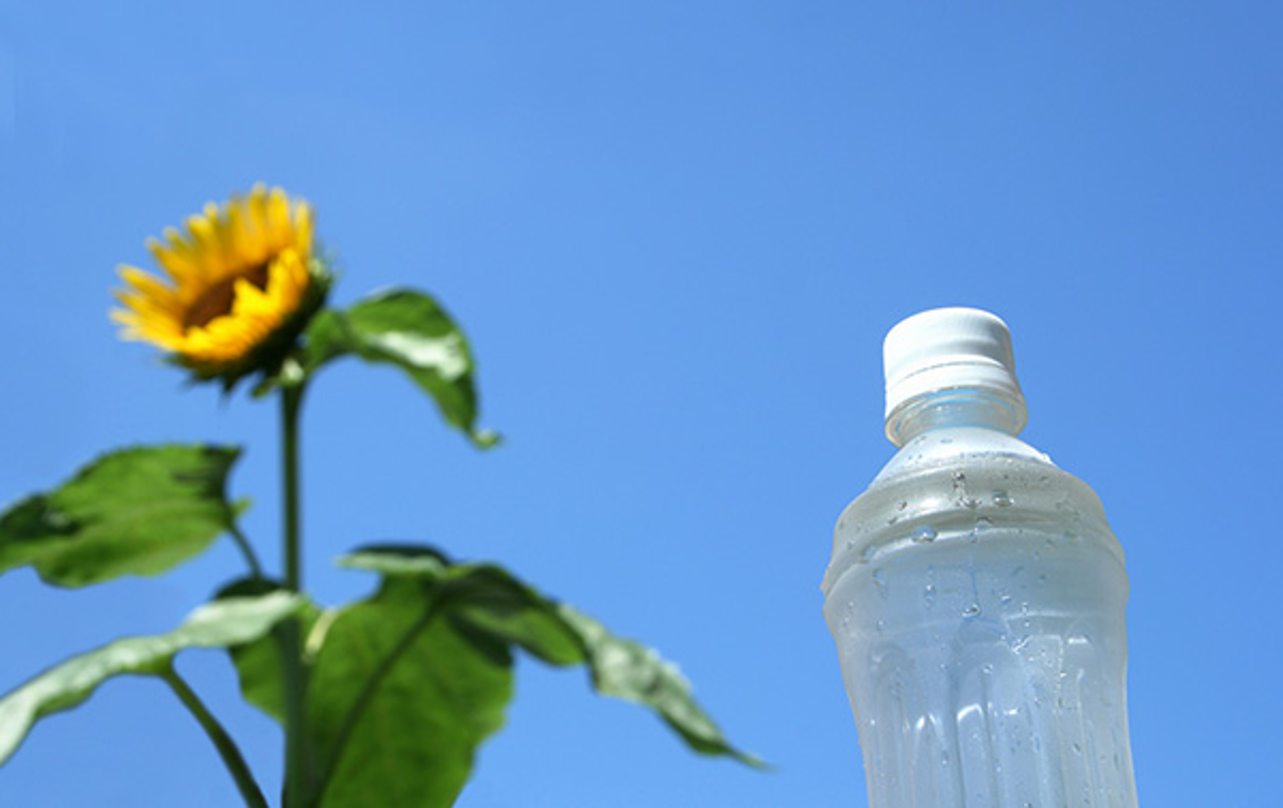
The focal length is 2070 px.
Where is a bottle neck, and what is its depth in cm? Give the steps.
Position in the image: (956, 413)
Opposite edges: (888, 420), (1023, 407)
Size in pixels = √((1023 − 888)² + (420 − 407)²) = 136 px
Physical size ≈ 3.4 cm
Depth = focal length × physical size / size in pixels = 2070 × 3.4 / 136 = 51.8 cm
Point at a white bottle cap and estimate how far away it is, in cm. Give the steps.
Position in the image: (952, 358)
Opposite edges: (884, 351), (1014, 366)
Size in pixels = √((1014 − 884)² + (366 − 351)²) = 131 px
Physical size ≈ 2.9 cm
Depth = focal length × physical size / size in pixels = 2070 × 2.9 / 131 = 45.8 cm
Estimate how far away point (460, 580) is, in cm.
22.3
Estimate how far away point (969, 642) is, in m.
0.497
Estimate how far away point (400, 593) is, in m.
0.228
